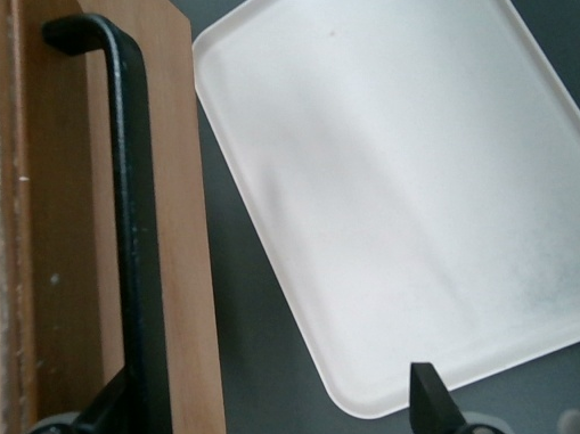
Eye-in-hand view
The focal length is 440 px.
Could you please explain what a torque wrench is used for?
A torque wrench is used to tighten a bolt or nut to a specific torque.
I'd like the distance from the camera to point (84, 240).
157 mm.
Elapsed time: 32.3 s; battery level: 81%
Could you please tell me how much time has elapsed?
32.3 s
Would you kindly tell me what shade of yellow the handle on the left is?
It isn't yellow; it's black
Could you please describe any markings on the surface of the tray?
Faint grey smudges
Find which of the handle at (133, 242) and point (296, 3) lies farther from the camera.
Point (296, 3).
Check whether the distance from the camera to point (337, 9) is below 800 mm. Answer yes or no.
Yes.
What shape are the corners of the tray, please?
Rounded
